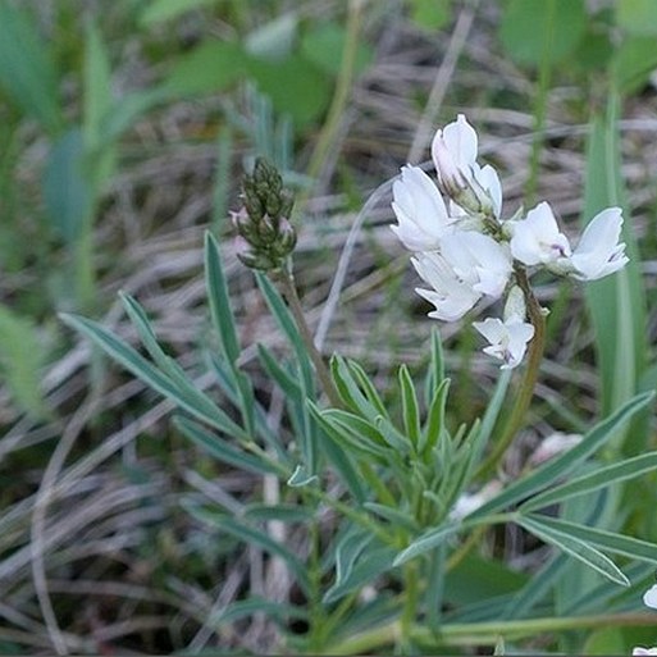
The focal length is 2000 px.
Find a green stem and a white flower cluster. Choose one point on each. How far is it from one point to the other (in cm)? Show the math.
Green stem: pixel (527, 381), depth ≈ 32.4 cm
White flower cluster: pixel (489, 242), depth ≈ 29.8 cm
Offset in the image plane ≈ 2.2 cm
Depth offset = 32.4 − 29.8 = 2.6 cm
Straight-line distance = √(offset in the image plane² + depth offset²) = √(2.2² + 2.6²) = 3.4 cm
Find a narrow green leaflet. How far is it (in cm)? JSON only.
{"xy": [621, 473], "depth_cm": 33.8}
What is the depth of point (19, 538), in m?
0.462
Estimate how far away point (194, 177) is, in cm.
57.4
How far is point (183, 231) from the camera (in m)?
0.548
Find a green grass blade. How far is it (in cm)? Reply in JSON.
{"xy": [621, 286], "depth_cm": 41.2}
